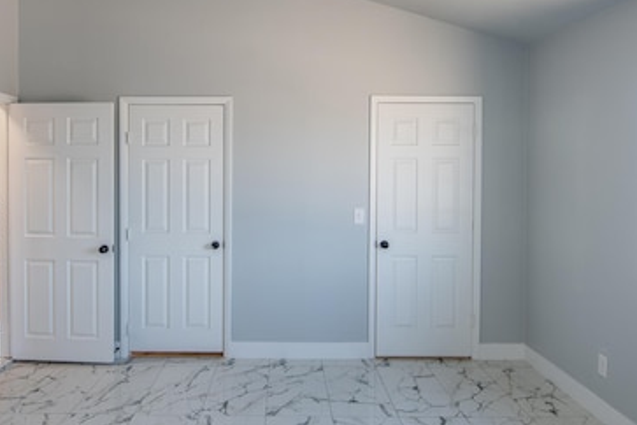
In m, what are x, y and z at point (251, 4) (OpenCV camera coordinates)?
(-0.55, -1.68, 3.23)

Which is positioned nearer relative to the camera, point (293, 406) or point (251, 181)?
point (293, 406)

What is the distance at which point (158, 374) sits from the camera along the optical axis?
3.14 metres

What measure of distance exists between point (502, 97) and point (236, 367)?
3.02 meters

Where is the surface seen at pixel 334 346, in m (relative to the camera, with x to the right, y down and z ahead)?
(0.10, 1.07, 3.55)

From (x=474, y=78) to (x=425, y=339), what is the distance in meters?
2.17

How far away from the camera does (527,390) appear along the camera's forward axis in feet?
10.6

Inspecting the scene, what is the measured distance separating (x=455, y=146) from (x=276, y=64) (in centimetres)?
160

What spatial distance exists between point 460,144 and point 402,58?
842 millimetres

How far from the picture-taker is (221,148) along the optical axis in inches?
130

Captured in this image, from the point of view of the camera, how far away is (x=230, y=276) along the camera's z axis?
340cm

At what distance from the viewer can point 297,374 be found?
3254 mm

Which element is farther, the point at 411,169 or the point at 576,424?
the point at 411,169

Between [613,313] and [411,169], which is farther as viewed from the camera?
[411,169]

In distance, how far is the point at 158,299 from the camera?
3.37 metres

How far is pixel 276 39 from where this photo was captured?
10.8ft

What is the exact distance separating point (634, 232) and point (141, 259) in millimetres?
3335

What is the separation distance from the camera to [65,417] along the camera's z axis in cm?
255

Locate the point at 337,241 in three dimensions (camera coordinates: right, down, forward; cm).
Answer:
(13, 22, 350)

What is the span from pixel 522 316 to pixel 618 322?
973 mm

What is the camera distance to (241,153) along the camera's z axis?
3342 mm
